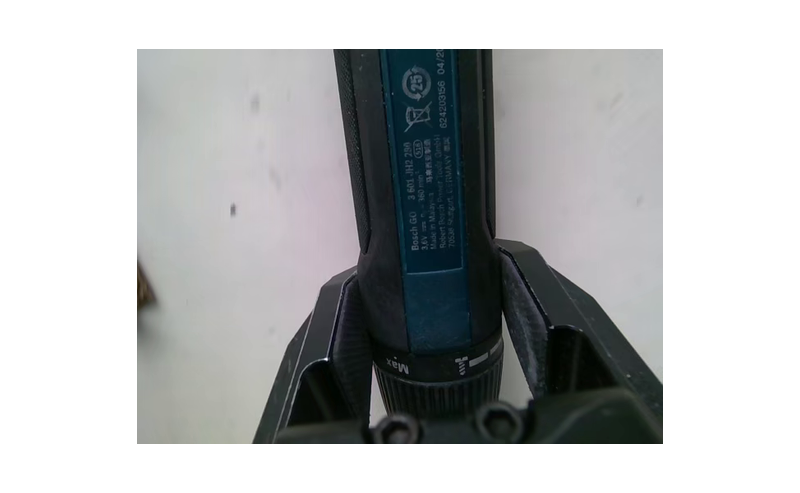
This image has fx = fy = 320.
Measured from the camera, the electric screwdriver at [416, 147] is 6.6 cm away.
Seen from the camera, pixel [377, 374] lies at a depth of 9.1 cm.
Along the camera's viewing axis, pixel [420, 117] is 6.5 cm out.
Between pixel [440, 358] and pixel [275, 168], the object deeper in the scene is pixel [275, 168].
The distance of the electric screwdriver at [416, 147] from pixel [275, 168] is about 5.4 cm.
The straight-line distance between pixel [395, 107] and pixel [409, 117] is 0.3 cm.
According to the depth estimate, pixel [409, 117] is 6.5 cm from the camera.
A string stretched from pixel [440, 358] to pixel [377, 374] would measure 2.2 cm.
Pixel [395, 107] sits 6.4 cm from the camera.
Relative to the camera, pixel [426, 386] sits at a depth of 8.0 cm.
